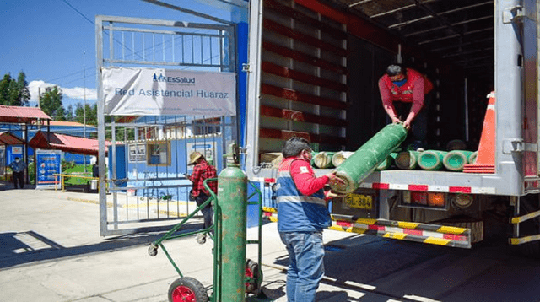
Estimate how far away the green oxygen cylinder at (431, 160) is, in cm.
422.7
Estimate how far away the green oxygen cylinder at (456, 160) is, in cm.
407.0
